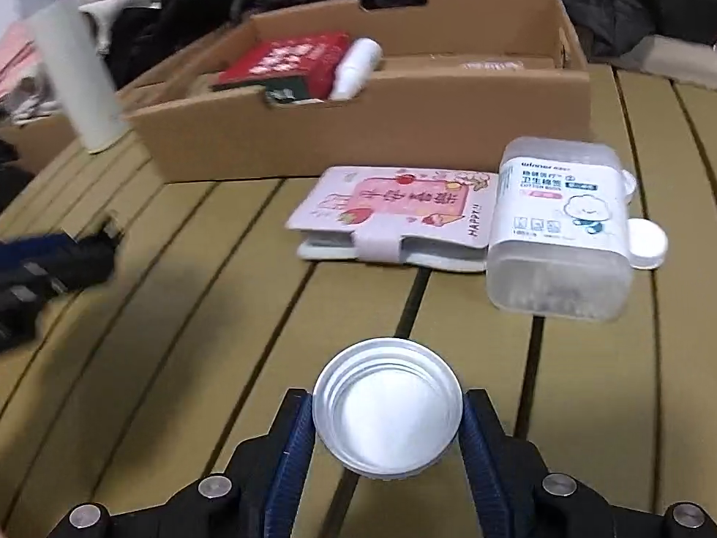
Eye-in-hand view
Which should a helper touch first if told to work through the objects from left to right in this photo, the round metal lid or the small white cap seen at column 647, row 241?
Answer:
the round metal lid
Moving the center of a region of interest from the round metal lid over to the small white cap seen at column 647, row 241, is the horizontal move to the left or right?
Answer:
right
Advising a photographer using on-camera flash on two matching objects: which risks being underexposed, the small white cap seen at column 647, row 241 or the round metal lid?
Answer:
the small white cap
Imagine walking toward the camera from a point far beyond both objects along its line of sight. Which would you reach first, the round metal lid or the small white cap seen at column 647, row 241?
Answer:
the small white cap
